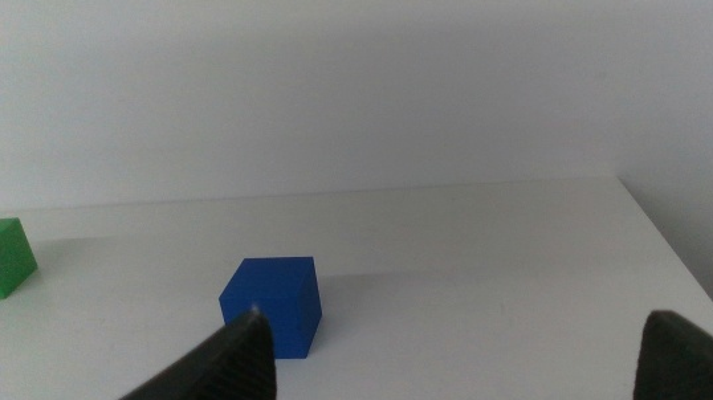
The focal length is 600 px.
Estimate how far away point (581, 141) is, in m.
0.652
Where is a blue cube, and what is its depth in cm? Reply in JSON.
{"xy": [272, 284], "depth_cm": 39.9}
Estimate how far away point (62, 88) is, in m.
0.613
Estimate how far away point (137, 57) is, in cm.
60.2
